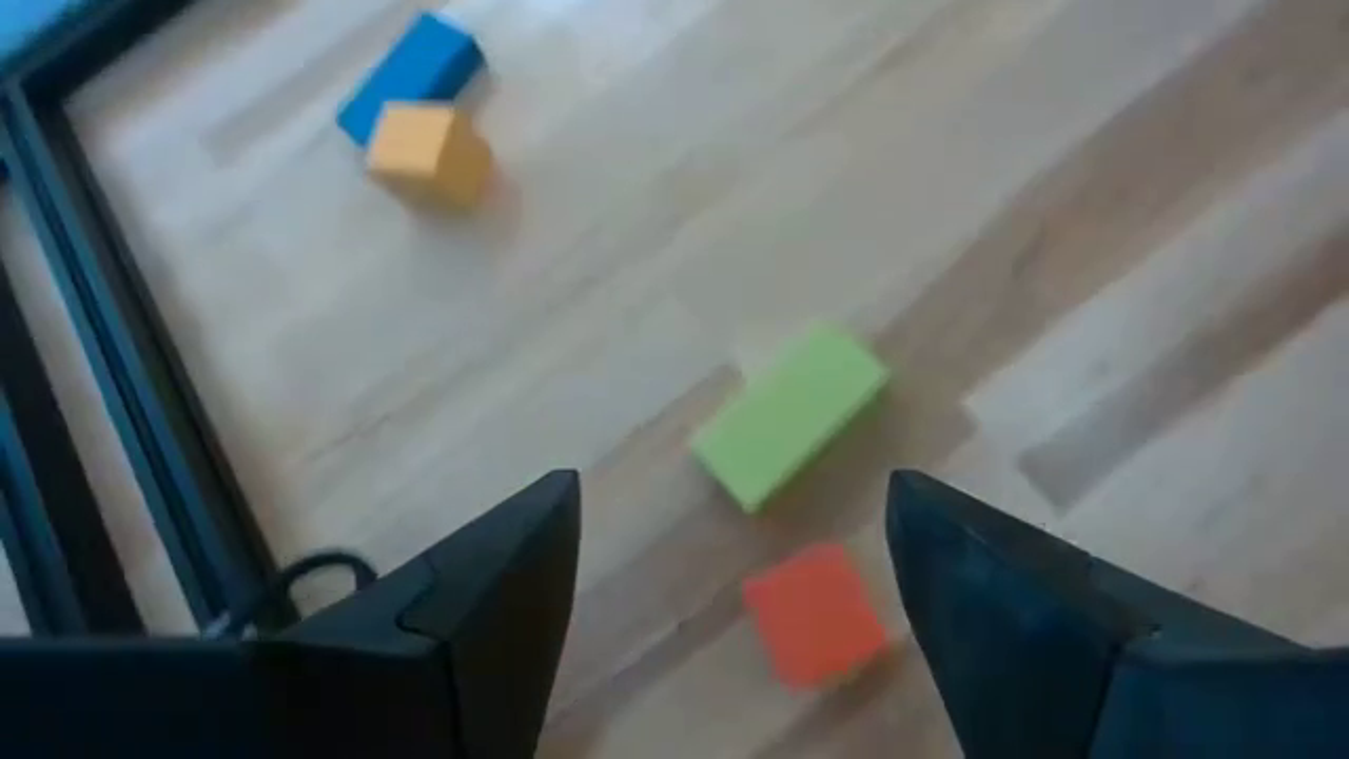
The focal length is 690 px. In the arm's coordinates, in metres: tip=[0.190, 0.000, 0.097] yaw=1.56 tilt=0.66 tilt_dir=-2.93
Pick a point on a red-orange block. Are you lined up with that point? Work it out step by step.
Red-orange block: pixel (816, 614)
Going straight down, the gripper lands at: (774, 545)
Offset right in the picture ≈ 0.011 m
Offset up in the picture ≈ -0.020 m
Picture right, in the arm's axes = (cos(yaw), sin(yaw)) = (cos(1.56), sin(1.56)) = (0.011, 1.000)
Picture up, in the arm's axes = (-sin(yaw), cos(yaw)) = (-1.000, 0.011)
Move = offset right · picture right + offset up · picture up = 0.011 · (0.011, 1.000) + (-0.020) · (-1.000, 0.011) = (0.020, 0.011) m
Target = tip + move = (0.190, 0.000) + (0.020, 0.011) = (0.210, 0.011) m
Distance to move = √(0.020² + 0.011²) = 0.023 m
Lined up (within 0.02 m)? 0.023 ≥ 0.02, so no
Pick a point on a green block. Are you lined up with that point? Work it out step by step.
Green block: pixel (791, 414)
Going straight down, the gripper lands at: (774, 545)
Offset right in the picture ≈ 0.008 m
Offset up in the picture ≈ 0.038 m
Picture right, in the arm's axes = (cos(yaw), sin(yaw)) = (cos(1.56), sin(1.56)) = (0.011, 1.000)
Picture up, in the arm's axes = (-sin(yaw), cos(yaw)) = (-1.000, 0.011)
Move = offset right · picture right + offset up · picture up = 0.008 · (0.011, 1.000) + 0.038 · (-1.000, 0.011) = (-0.038, 0.008) m
Target = tip + move = (0.190, 0.000) + (-0.038, 0.008) = (0.152, 0.008) m
Distance to move = √((-0.038)² + 0.008²) = 0.039 m
Lined up (within 0.02 m)? 0.039 ≥ 0.02, so no
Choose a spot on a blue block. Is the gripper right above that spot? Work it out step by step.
Blue block: pixel (412, 83)
Going straight down, the gripper lands at: (774, 545)
Offset right in the picture ≈ -0.135 m
Offset up in the picture ≈ 0.181 m
Picture right, in the arm's axes = (cos(yaw), sin(yaw)) = (cos(1.56), sin(1.56)) = (0.011, 1.000)
Picture up, in the arm's axes = (-sin(yaw), cos(yaw)) = (-1.000, 0.011)
Move = offset right · picture right + offset up · picture up = -0.135 · (0.011, 1.000) + 0.181 · (-1.000, 0.011) = (-0.182, -0.133) m
Target = tip + move = (0.190, 0.000) + (-0.182, -0.133) = (0.008, -0.133) m
Distance to move = √((-0.182)² + (-0.133)²) = 0.225 m
Lined up (within 0.02 m)? 0.225 ≥ 0.02, so no
